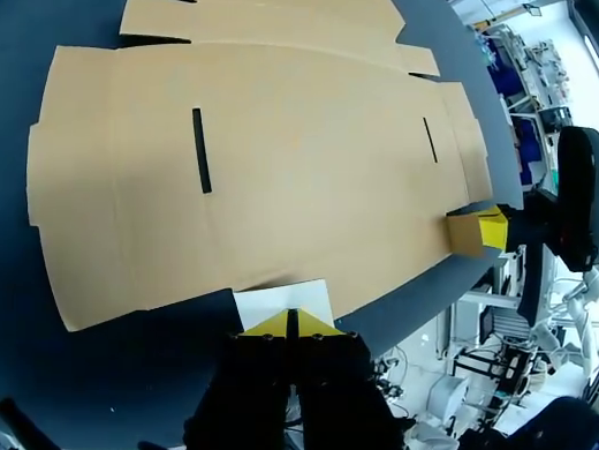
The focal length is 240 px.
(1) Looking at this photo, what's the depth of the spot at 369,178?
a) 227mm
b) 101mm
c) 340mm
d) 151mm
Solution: d
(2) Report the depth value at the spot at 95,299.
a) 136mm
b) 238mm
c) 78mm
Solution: c
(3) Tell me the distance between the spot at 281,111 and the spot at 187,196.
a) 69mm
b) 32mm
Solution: a
